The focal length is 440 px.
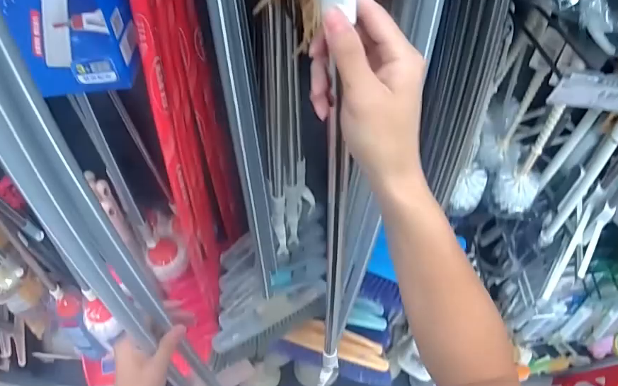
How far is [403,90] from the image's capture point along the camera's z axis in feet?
0.896

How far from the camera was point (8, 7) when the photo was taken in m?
0.334

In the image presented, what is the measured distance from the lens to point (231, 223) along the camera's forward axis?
1008 millimetres

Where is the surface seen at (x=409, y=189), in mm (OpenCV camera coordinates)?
(71, -3, 304)

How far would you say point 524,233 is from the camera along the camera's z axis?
79.4cm

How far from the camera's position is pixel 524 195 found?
68.7cm

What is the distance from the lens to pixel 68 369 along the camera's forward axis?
1.304 meters

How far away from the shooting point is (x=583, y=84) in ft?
1.030

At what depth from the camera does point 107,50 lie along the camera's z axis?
1.339 ft

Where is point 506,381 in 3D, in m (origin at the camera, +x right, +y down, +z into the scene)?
(0.192, 0.174, 0.356)

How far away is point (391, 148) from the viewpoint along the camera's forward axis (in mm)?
285
